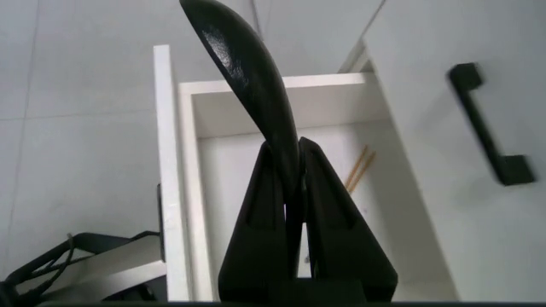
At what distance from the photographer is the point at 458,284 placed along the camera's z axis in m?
0.26

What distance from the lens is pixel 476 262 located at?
237 mm

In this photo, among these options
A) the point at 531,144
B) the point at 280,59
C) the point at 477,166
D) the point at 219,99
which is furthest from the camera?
the point at 280,59

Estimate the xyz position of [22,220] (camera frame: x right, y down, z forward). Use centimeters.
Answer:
(-63.5, 16.6, 70.2)

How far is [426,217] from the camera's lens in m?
0.47

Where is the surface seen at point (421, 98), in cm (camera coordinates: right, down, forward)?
(15.6, -5.9, 28.0)

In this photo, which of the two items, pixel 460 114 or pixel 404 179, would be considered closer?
pixel 460 114

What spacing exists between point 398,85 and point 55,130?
0.90 meters

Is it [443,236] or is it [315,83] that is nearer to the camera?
[443,236]

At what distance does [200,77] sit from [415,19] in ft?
2.40

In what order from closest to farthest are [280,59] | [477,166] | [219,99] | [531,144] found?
[531,144]
[477,166]
[219,99]
[280,59]

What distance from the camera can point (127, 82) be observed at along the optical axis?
0.86 metres

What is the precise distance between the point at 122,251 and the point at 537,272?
0.66 metres

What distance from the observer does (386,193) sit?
1.554ft

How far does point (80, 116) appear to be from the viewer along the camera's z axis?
80.8 centimetres

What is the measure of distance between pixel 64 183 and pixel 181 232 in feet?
2.24

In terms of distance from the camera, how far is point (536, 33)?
0.18 m

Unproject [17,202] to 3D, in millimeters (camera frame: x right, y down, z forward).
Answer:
(-660, 122, 714)

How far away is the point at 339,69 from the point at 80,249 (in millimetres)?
615

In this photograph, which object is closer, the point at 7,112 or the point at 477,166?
the point at 477,166

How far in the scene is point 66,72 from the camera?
2.783 feet

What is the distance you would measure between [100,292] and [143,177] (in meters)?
0.32

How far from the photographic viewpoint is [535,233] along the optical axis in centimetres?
19.2
